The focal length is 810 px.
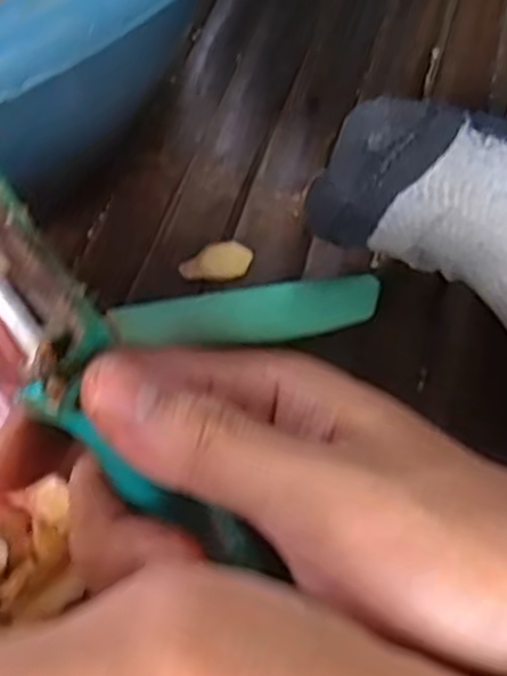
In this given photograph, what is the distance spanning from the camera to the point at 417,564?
0.170 meters

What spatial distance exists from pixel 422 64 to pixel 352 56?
37 millimetres

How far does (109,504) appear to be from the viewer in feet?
0.611

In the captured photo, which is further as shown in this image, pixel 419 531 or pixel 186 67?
pixel 186 67

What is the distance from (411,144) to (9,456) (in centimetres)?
15.6

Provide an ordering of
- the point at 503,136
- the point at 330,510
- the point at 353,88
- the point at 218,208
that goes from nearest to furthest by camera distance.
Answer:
1. the point at 330,510
2. the point at 503,136
3. the point at 218,208
4. the point at 353,88

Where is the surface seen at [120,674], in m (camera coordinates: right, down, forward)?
(-0.018, 0.044, 0.120)

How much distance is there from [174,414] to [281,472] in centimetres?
2.5

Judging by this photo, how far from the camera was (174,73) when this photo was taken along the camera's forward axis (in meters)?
0.386

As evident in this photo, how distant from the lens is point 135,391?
17.6 cm

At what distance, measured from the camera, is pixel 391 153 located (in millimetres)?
259

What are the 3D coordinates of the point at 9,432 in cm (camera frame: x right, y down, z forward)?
(-5.1, 1.9, 17.9)

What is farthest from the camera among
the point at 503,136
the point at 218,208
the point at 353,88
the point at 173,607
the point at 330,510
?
the point at 353,88

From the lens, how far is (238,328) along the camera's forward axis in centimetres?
32.6

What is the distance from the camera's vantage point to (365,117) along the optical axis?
263mm

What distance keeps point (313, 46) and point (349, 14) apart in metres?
0.033

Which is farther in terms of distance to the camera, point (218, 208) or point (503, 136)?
point (218, 208)

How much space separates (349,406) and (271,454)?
2.9cm

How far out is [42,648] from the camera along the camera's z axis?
0.120 meters

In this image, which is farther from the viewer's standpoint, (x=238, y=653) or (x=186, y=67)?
(x=186, y=67)

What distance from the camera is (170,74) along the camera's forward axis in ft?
1.266

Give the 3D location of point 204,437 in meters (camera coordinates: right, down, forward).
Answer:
(-0.010, 0.019, 0.174)
